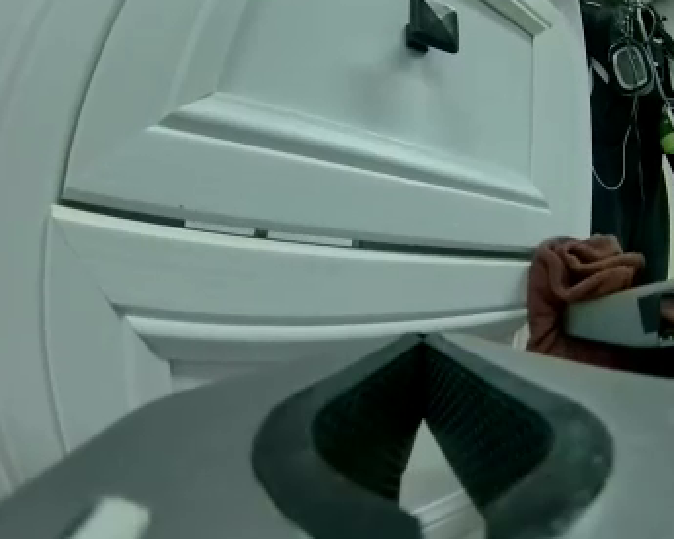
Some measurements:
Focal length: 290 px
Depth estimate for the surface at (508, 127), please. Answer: The z-distance from the camera to the surface at (508, 127) is 0.154 m.
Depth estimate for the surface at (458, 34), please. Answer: The z-distance from the camera to the surface at (458, 34) is 0.112 m.
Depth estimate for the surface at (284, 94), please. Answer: The z-distance from the camera to the surface at (284, 94) is 0.115 m.
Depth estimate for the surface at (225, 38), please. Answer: The z-distance from the camera to the surface at (225, 38) is 0.100 m.
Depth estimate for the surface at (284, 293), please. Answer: The z-distance from the camera to the surface at (284, 293) is 0.125 m.
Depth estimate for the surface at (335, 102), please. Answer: The z-distance from the camera to the surface at (335, 102) is 0.122 m.
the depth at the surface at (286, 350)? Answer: The surface at (286, 350) lies at roughly 0.132 m from the camera.
